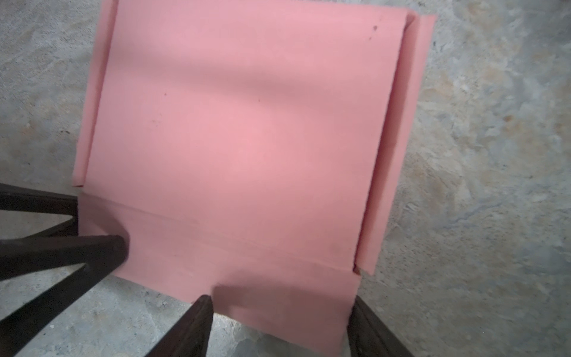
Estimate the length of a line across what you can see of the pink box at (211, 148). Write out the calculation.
True size ≈ 16.2 cm
Edge pixels: (82, 120), (395, 188)
Size in pixels = √((395 - 82)² + (188 - 120)²) = 320 px
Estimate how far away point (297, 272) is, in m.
0.087
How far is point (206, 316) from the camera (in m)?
0.084
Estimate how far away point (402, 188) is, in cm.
12.6
